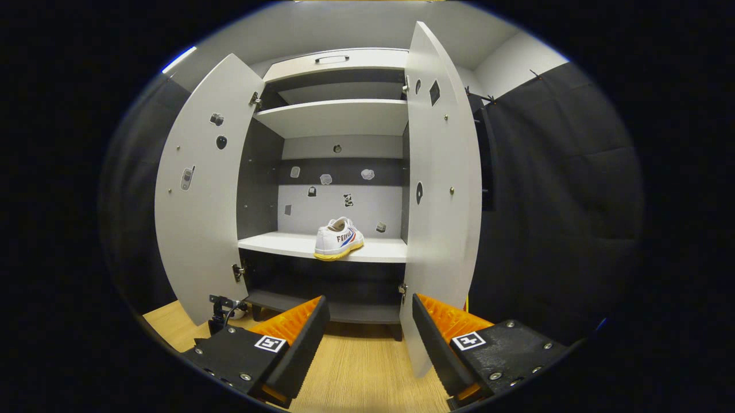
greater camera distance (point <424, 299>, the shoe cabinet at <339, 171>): The shoe cabinet at <339, 171>.
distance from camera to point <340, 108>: 45.4 centimetres.
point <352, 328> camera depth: 49.4 centimetres.
